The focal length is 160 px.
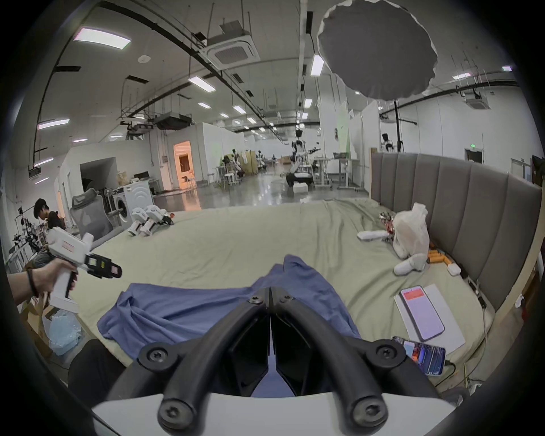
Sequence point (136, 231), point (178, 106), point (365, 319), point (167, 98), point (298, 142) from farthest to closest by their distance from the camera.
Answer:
1. point (178, 106)
2. point (167, 98)
3. point (298, 142)
4. point (136, 231)
5. point (365, 319)

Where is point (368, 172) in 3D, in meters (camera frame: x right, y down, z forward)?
(1.939, -0.926, 2.819)

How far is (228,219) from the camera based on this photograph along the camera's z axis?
96.3 cm

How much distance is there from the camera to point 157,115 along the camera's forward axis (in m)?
5.213

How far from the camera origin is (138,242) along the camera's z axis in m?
0.757

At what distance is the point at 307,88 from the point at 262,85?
2249mm

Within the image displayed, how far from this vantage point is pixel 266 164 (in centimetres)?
701.7

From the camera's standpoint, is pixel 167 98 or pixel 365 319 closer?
pixel 365 319

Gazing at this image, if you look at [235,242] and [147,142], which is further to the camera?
[147,142]

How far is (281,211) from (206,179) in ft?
22.175

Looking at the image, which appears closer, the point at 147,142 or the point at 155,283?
the point at 155,283

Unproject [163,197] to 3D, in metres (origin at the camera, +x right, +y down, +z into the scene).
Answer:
(-4.429, -0.830, 5.558)

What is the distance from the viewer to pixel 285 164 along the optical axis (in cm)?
686.8

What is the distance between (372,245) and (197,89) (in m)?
8.042

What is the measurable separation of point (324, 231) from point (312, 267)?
0.257 m

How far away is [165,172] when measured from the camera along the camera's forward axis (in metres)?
6.486

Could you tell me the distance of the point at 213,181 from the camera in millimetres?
6833

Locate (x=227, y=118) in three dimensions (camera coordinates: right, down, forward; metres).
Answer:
(-2.208, -4.855, 6.658)

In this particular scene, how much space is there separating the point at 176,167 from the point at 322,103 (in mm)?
6955

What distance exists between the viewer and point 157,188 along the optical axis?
6.361 meters

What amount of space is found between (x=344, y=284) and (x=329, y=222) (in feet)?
1.380

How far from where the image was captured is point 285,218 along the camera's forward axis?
2.920 ft

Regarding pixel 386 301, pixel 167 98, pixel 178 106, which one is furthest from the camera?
pixel 178 106
